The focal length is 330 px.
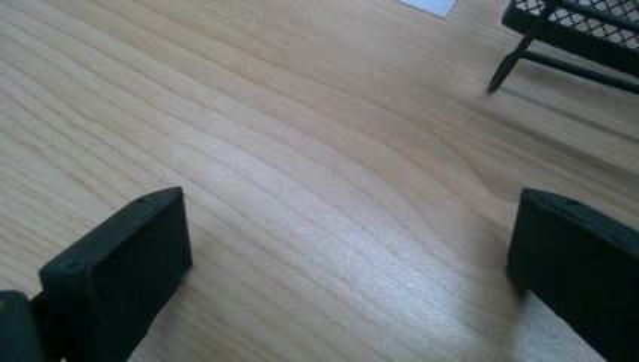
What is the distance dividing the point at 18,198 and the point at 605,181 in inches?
7.58

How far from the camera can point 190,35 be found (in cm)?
13.8

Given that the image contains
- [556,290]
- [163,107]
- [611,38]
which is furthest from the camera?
[163,107]

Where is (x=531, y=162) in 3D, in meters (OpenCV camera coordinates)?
(0.073, -0.006, 0.111)

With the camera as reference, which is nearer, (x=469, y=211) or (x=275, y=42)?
(x=469, y=211)

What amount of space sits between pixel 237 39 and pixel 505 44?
11.2 centimetres

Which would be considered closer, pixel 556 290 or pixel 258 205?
pixel 556 290

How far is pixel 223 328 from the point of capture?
90 millimetres

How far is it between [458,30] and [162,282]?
0.475 feet

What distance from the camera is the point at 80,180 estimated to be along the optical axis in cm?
10.9

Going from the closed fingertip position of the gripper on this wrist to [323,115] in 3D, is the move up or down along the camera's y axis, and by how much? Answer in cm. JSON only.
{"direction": "up", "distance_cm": 3.0}

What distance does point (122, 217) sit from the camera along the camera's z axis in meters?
0.064

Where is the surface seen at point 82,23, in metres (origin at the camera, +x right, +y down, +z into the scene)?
(-0.104, -0.069, 0.142)

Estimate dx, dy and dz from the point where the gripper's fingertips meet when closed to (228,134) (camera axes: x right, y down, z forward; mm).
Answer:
(-41, -23, 4)

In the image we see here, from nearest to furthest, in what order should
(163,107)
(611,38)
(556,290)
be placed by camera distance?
(556,290) → (611,38) → (163,107)

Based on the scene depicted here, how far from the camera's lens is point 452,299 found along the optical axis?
0.304 ft

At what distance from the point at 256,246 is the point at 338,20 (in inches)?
4.06

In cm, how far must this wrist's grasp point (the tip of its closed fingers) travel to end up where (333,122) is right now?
2.8

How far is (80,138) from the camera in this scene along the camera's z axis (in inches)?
4.56

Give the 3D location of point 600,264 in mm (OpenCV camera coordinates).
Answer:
(54, 16, 62)

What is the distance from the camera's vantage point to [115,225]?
62 millimetres

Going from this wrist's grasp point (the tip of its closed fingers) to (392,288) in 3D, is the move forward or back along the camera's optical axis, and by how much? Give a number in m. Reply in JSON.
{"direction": "back", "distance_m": 0.018}

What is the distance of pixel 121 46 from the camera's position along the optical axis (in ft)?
0.446

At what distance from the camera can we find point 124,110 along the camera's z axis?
12.1cm

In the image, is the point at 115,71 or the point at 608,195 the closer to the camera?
the point at 608,195

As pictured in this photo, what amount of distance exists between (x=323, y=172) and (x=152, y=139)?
62mm

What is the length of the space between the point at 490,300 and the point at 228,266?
7.6cm
